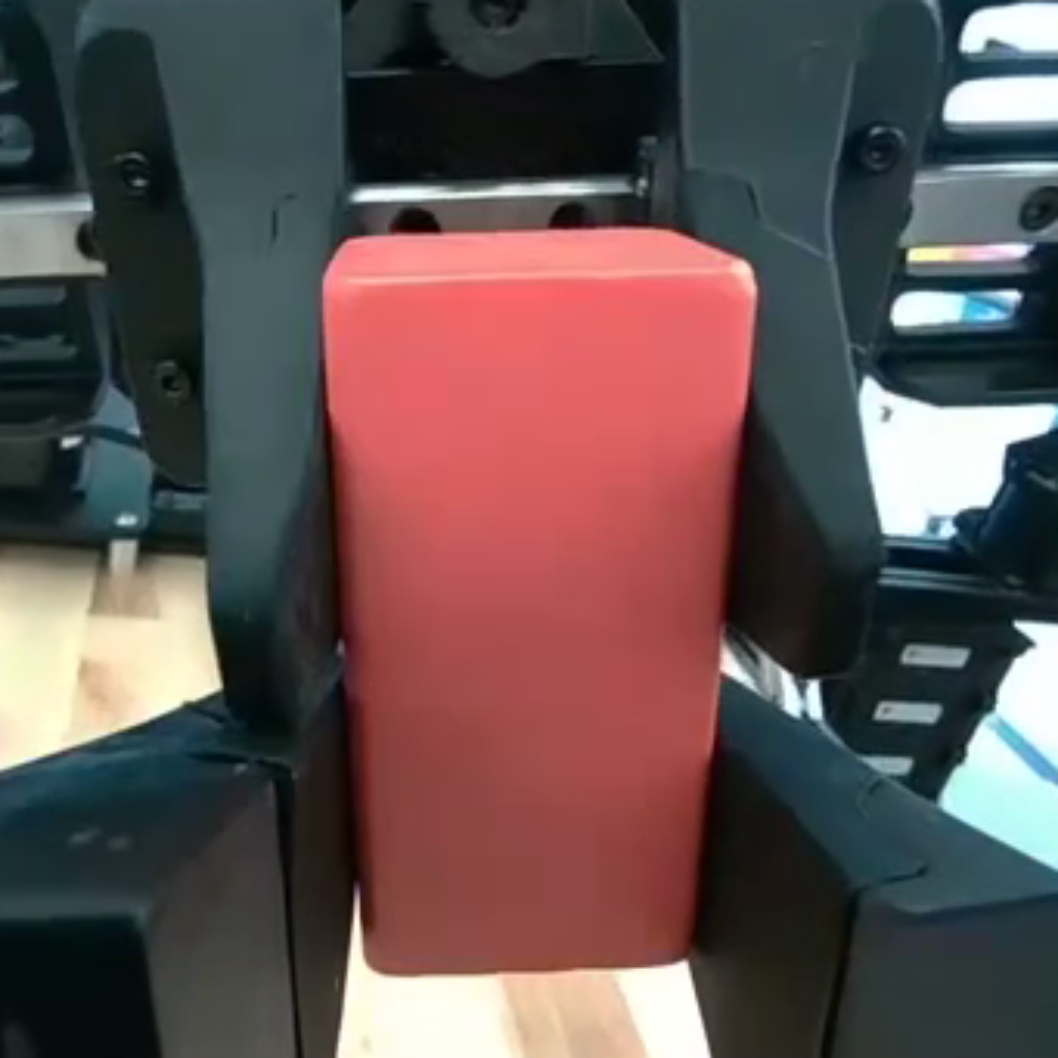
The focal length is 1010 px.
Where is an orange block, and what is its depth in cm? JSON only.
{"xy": [538, 352], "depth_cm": 7.4}
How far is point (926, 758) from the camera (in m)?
0.654
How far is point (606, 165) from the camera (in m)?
0.131
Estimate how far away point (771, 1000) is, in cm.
7.3
